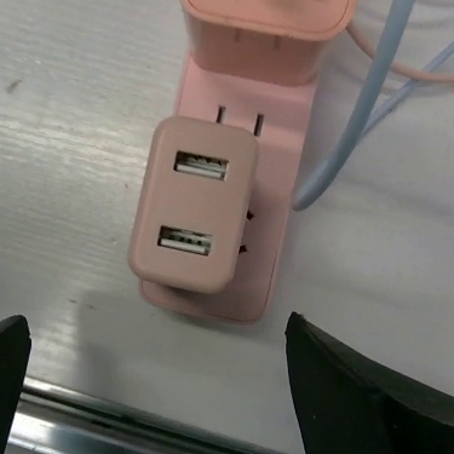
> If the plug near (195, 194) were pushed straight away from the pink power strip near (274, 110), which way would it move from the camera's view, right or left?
left
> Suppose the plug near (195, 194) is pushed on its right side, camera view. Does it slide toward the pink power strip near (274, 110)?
no
